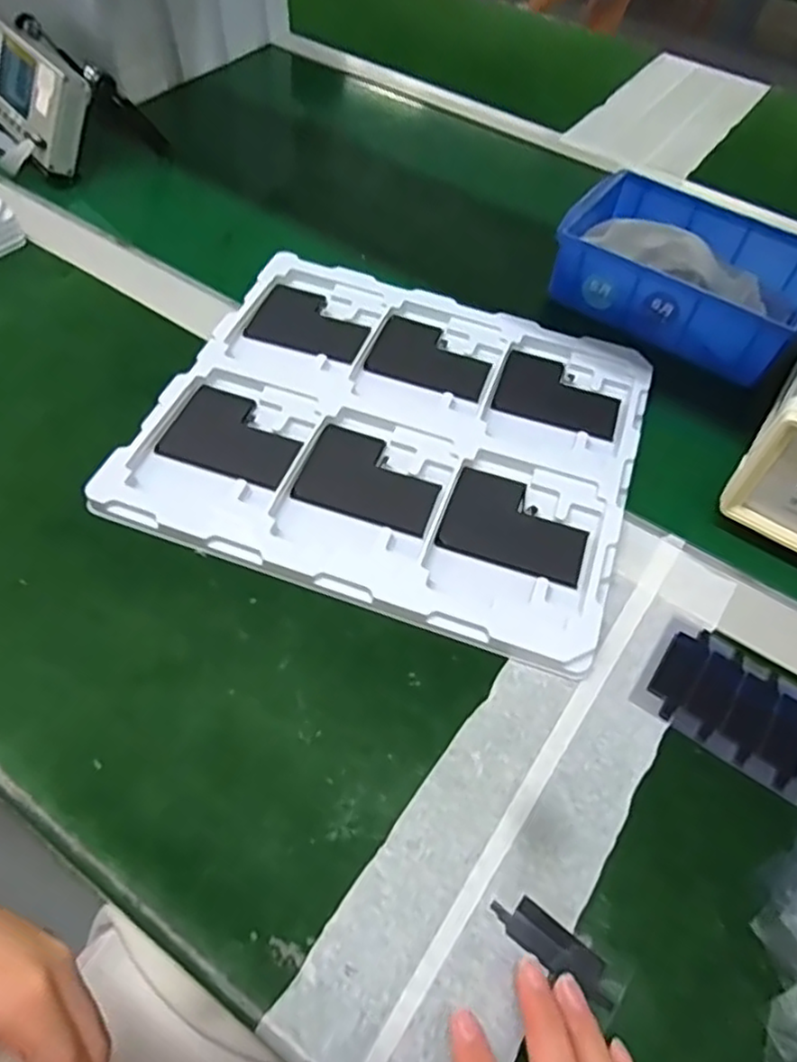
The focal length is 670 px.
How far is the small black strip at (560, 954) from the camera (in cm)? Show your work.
Opposite edges: (491, 903), (615, 1006)
Real size ≈ 7.1 cm
Apparent size = √((615 - 491)² + (1006 - 903)²) = 161 px
Depth = focal length · real size / apparent size = 670 · 7.1 / 161 = 29.5 cm
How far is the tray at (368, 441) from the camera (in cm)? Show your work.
Opposite edges: (86, 485), (598, 647)
Real size ≈ 37.3 cm
Apparent size = √((598 - 86)² + (647 - 485)²) = 537 px
Depth = focal length · real size / apparent size = 670 · 37.3 / 537 = 46.5 cm
